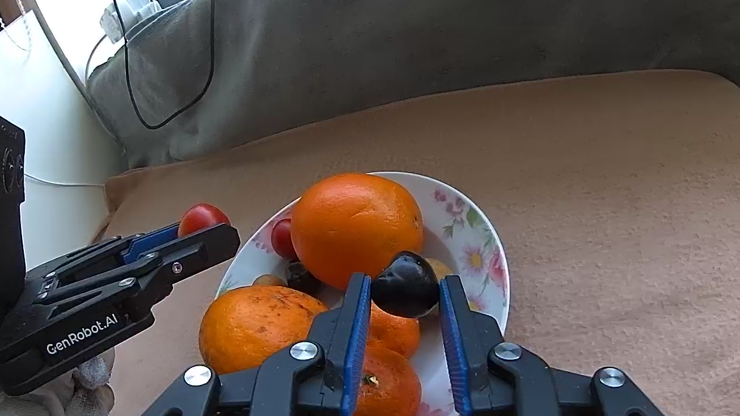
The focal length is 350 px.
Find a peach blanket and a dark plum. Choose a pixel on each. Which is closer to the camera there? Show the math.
Peach blanket: at (652, 207), depth ≈ 17.2 cm
Dark plum: at (405, 292), depth ≈ 11.6 cm
Compare the depths: 11.6 < 17.2
Closer: dark plum
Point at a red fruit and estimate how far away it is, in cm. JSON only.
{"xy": [203, 216], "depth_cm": 16.1}
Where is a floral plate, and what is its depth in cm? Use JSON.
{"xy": [488, 247], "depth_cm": 16.6}
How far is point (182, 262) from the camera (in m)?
0.13
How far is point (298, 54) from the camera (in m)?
0.27
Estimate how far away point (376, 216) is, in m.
0.16
